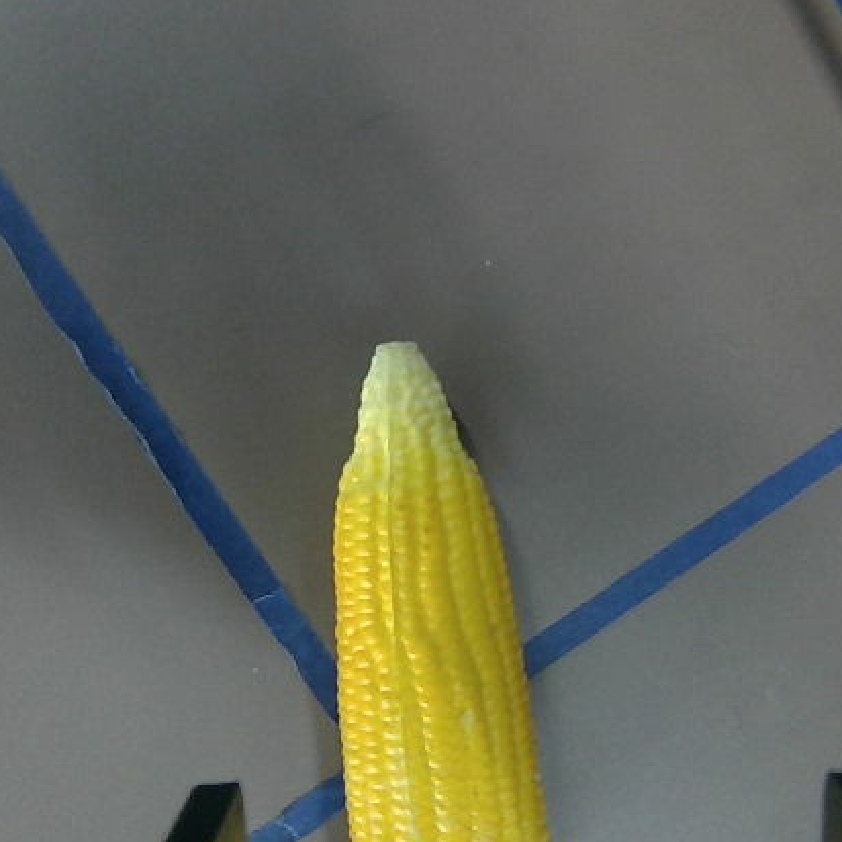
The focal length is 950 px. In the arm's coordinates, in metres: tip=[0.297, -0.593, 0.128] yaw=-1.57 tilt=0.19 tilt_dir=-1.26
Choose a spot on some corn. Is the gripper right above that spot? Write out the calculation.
Corn: at (440, 753)
Where the gripper would land: (457, 685)
Offset right in the image ~ -0.004 m
Offset up in the image ~ -0.015 m
Image right, in the arm's axes = (cos(yaw), sin(yaw)) = (cos(-1.57), sin(-1.57)) = (0.001, -1.000)
Image up, in the arm's axes = (-sin(yaw), cos(yaw)) = (1.000, 0.001)
Move = offset right * image right + offset up * image up = -0.004 * (0.001, -1.000) + (-0.015) * (1.000, 0.001) = (-0.015, 0.004) m
New position = tip + move = (0.297, -0.593) + (-0.015, 0.004) = (0.282, -0.589) m
Length of the move = sqrt((-0.015)**2 + 0.004**2) = 0.016 m
Lined up (within 0.02 m)? 0.016 < 0.02, so yes
